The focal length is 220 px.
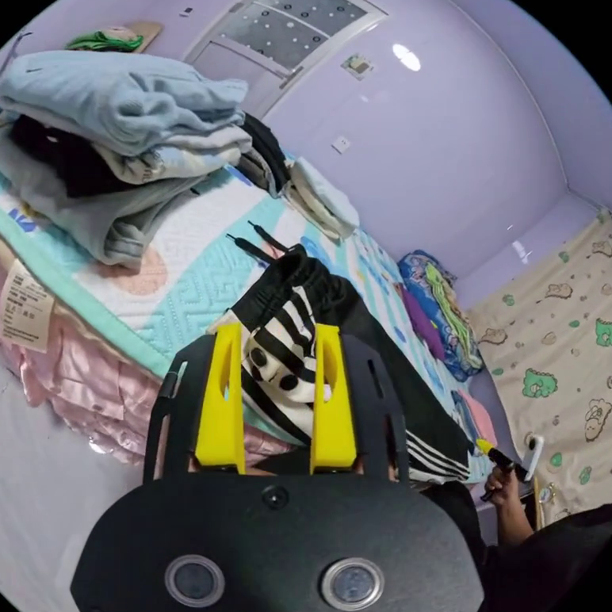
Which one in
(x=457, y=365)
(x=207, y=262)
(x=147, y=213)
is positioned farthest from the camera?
(x=457, y=365)

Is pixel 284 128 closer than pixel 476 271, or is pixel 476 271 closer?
pixel 284 128

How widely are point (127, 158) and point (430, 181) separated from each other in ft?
9.563

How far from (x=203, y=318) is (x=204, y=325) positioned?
0.012 m

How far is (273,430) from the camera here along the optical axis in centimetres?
34.1

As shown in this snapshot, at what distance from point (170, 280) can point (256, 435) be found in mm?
299

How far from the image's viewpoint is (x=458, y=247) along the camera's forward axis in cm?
261.6

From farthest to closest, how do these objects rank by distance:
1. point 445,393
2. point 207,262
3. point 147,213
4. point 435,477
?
point 445,393 > point 435,477 > point 207,262 > point 147,213

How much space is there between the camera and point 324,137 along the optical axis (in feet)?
6.544

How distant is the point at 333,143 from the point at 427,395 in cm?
241.5

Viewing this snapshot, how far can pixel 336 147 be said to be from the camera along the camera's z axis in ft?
6.748

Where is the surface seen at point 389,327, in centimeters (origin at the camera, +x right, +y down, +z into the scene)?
(41.2, 9.7, 105.7)

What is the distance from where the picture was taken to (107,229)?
18.8 cm

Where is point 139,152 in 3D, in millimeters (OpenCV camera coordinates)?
(-174, -174, 167)

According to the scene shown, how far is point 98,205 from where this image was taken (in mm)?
181

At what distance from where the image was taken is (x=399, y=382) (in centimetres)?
68.6

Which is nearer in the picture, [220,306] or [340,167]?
[220,306]

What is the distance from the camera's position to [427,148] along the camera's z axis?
196.6 centimetres

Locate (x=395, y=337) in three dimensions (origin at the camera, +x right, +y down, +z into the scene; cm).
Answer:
(44.7, 14.8, 105.3)

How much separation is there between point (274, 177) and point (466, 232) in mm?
2837

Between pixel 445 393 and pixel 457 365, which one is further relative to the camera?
pixel 457 365

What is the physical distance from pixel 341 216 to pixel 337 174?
157.1 centimetres

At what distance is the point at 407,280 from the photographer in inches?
95.34
